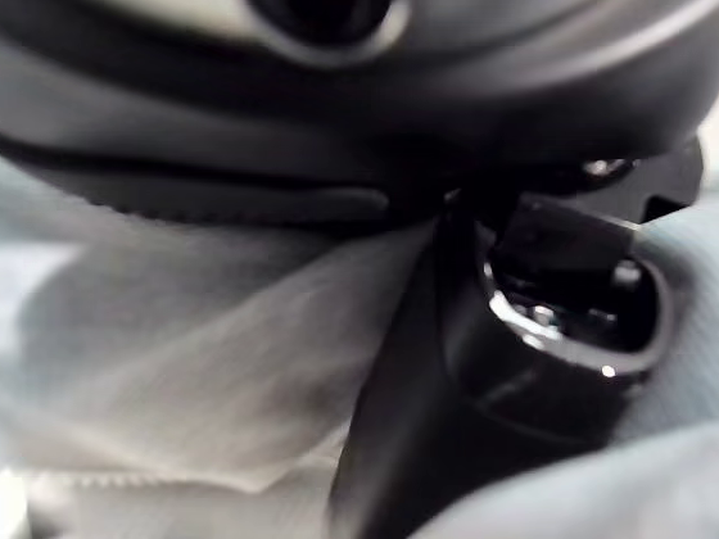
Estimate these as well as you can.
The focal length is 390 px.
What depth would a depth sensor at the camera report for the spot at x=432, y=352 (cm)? 6.2 cm
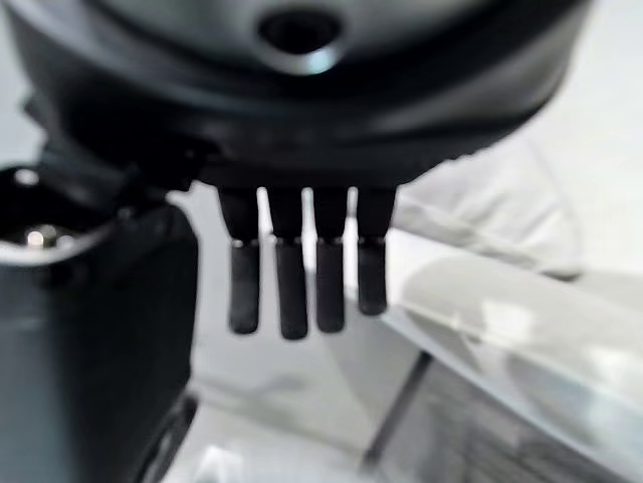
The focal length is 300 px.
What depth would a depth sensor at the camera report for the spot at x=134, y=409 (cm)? 6.1 cm
